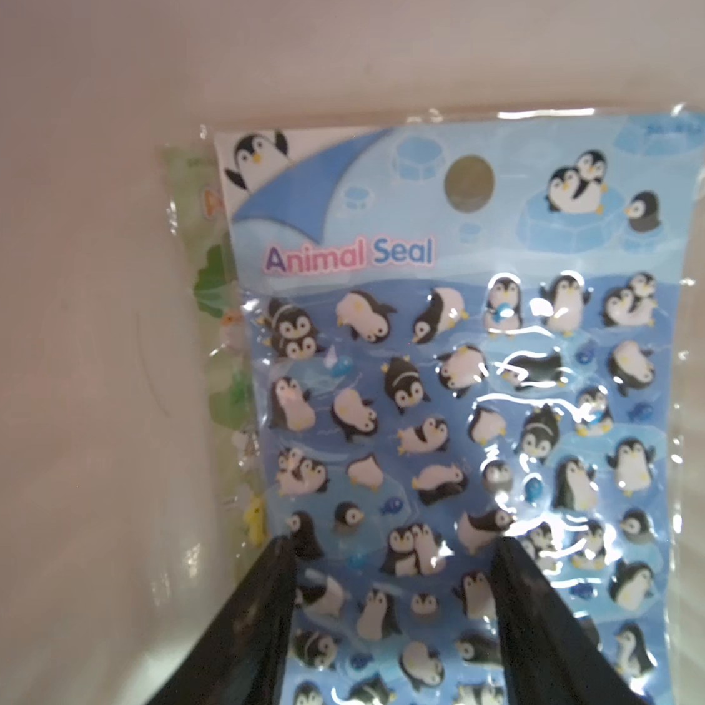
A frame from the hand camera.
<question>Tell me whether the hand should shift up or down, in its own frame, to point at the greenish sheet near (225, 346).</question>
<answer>up</answer>
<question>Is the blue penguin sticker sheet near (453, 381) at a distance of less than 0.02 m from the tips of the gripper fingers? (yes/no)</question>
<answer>no</answer>
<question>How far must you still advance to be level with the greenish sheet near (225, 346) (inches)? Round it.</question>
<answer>about 1 in</answer>
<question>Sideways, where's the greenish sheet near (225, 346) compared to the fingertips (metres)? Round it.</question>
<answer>left 0.04 m</answer>
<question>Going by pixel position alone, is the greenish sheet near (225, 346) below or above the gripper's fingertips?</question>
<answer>above</answer>
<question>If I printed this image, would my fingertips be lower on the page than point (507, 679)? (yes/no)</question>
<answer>no</answer>
